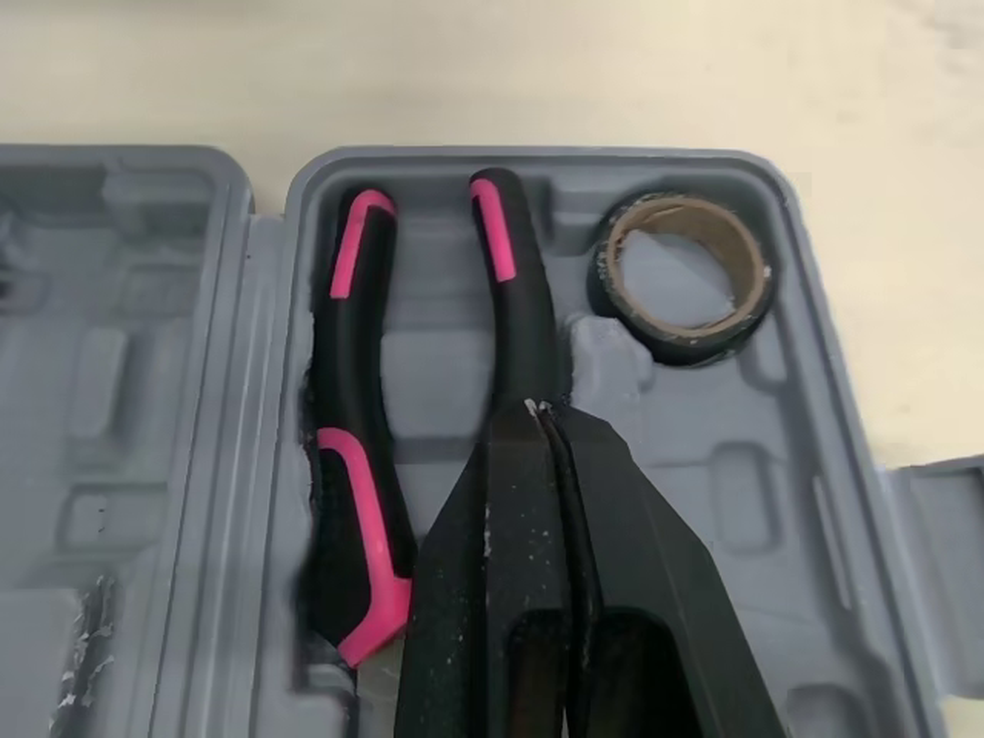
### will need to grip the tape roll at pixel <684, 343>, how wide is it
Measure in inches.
1.7

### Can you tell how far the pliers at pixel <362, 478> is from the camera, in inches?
4.3

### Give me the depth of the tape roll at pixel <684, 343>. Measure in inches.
5.1

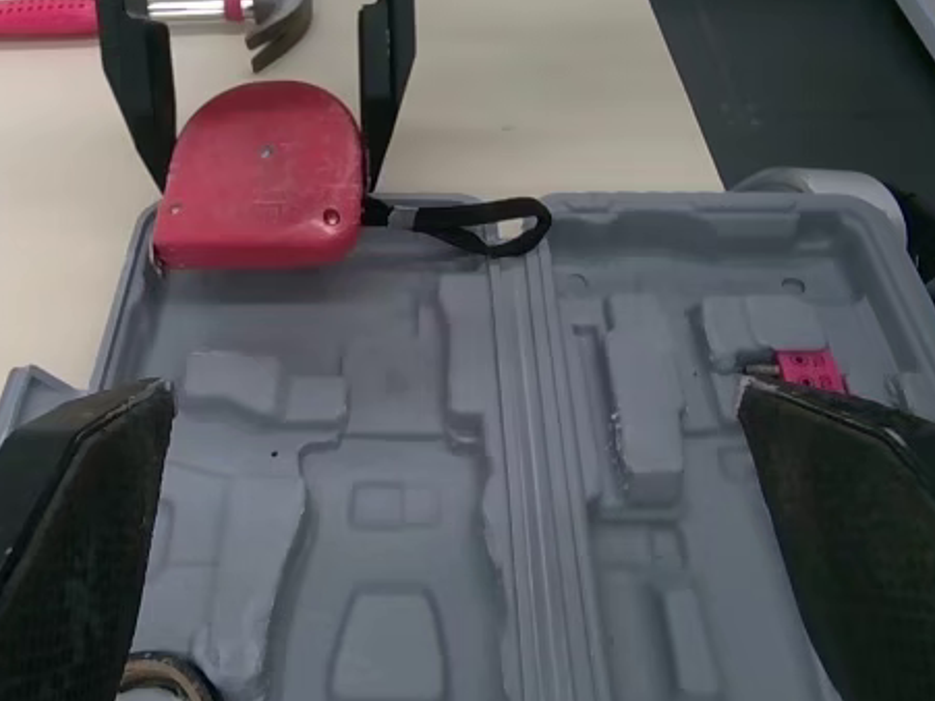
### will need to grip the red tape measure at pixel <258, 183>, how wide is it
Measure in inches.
2.2

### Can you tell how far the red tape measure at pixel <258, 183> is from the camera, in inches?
9.0

